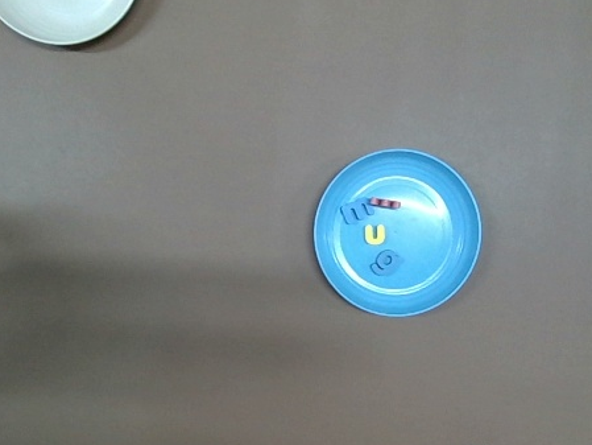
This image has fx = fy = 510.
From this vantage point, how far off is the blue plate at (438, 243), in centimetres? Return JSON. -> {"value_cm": 62.0}
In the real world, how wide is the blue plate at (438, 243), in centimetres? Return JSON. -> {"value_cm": 20.0}
